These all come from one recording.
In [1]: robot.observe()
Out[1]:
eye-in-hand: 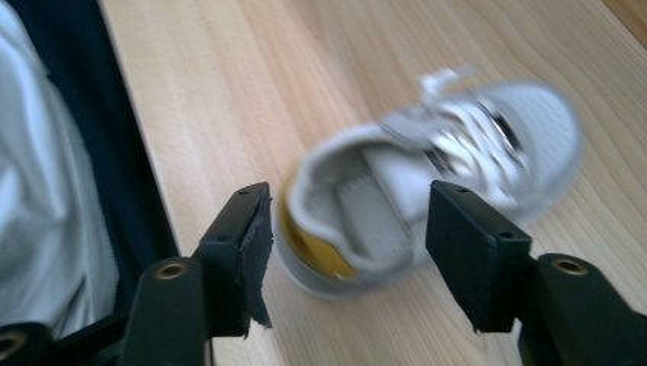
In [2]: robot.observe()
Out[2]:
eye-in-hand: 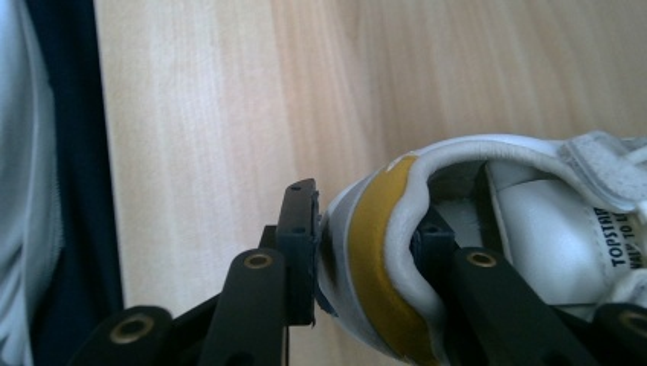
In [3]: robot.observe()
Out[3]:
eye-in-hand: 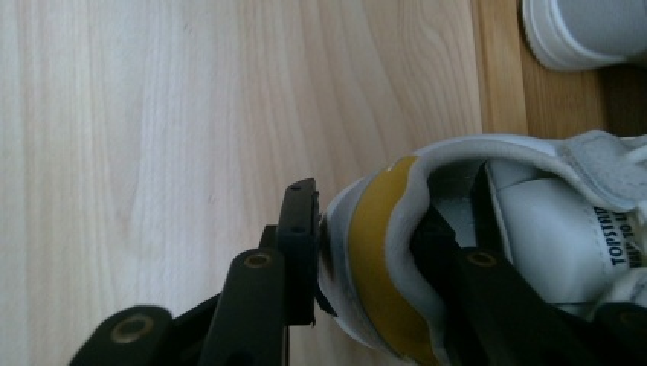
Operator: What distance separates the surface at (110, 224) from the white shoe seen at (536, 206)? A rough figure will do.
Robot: A string stretched from the surface at (110, 224) to the white shoe seen at (536, 206) would measure 17 centimeters.
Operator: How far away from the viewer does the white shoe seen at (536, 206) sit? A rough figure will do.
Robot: The distance from the camera to the white shoe seen at (536, 206) comes out to 9 centimeters.
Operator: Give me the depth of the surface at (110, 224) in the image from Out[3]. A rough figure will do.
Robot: The z-distance from the camera to the surface at (110, 224) in the image from Out[3] is 15 centimeters.
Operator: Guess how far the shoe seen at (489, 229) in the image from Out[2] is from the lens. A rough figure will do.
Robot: From the lens, the shoe seen at (489, 229) in the image from Out[2] is about 12 centimeters away.
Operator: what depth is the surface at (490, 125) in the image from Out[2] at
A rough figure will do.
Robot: The camera sees the surface at (490, 125) in the image from Out[2] at a depth of 17 centimeters.
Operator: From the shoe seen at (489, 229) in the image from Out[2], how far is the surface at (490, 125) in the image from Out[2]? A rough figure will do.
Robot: A straight line from the shoe seen at (489, 229) in the image from Out[2] to the surface at (490, 125) in the image from Out[2] would be 7 centimeters long.
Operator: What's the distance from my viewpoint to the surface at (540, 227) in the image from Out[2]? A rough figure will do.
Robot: The camera sees the surface at (540, 227) in the image from Out[2] at a depth of 9 centimeters.
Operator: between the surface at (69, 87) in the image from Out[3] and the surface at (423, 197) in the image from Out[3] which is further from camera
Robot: Of the two, the surface at (69, 87) in the image from Out[3] and the surface at (423, 197) in the image from Out[3], the farther is the surface at (69, 87) in the image from Out[3].
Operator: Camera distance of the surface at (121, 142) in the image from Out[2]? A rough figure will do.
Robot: The z-distance from the camera to the surface at (121, 142) in the image from Out[2] is 15 centimeters.
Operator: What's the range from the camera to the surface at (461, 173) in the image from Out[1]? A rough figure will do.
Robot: Along the camera's viewing axis, the surface at (461, 173) in the image from Out[1] is 15 centimeters out.
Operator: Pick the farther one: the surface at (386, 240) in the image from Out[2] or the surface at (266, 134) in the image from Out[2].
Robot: For the surface at (386, 240) in the image from Out[2] versus the surface at (266, 134) in the image from Out[2], the deeper object is the surface at (266, 134) in the image from Out[2].
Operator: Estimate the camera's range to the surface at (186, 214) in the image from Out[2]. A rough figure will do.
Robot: The range from the camera to the surface at (186, 214) in the image from Out[2] is 15 centimeters.
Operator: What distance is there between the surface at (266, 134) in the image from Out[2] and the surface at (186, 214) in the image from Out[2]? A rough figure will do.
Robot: The straight-line distance between the surface at (266, 134) in the image from Out[2] and the surface at (186, 214) in the image from Out[2] is 5 centimeters.
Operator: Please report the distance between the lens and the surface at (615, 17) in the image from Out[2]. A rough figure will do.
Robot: The surface at (615, 17) in the image from Out[2] lies at roughly 18 centimeters from the camera.
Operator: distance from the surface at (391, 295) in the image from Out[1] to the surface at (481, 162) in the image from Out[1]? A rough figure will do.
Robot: The distance of the surface at (391, 295) in the image from Out[1] from the surface at (481, 162) in the image from Out[1] is about 8 centimeters.
